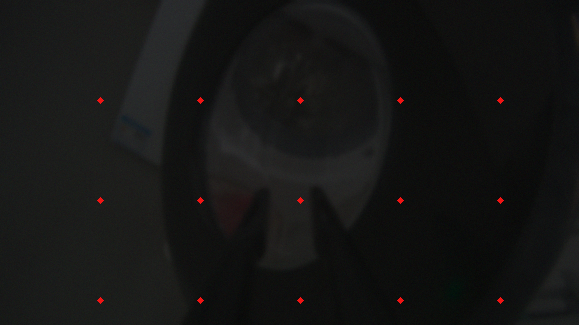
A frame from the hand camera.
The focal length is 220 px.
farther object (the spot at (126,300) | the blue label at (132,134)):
The blue label at (132,134)
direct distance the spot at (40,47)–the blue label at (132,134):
362 millimetres
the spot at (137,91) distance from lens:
471 millimetres
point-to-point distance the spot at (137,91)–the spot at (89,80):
289 millimetres
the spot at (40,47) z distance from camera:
561 millimetres
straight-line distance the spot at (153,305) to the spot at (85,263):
167 millimetres
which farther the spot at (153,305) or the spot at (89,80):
The spot at (89,80)
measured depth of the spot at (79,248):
437 millimetres
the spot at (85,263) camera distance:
432 millimetres
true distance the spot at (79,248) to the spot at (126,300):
146 millimetres
